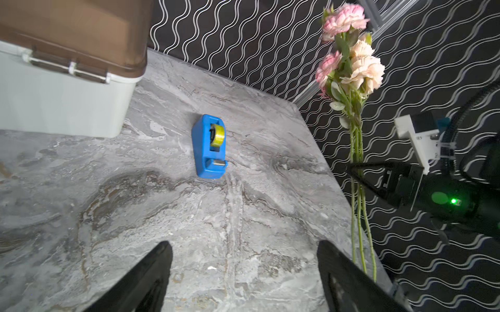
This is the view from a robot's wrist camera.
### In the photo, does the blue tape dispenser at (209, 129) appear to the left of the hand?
yes

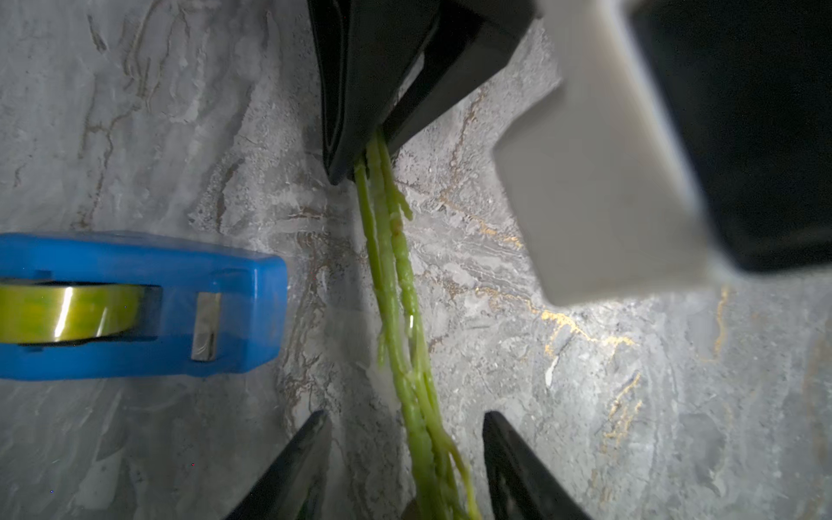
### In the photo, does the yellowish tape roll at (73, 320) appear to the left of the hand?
yes

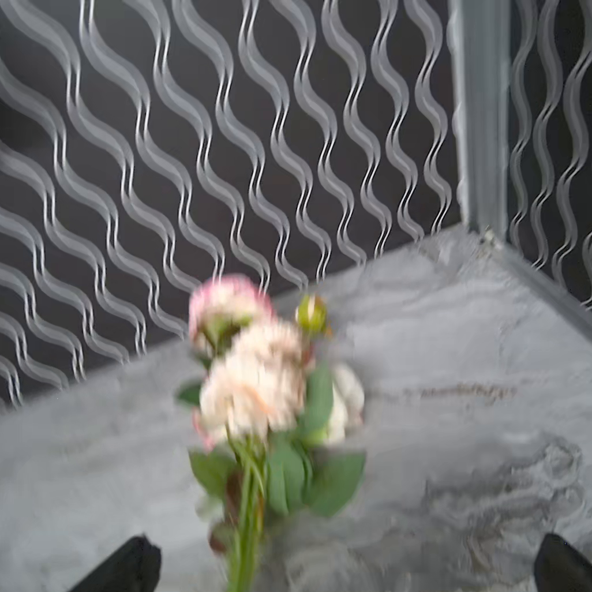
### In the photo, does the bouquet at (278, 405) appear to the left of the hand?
yes

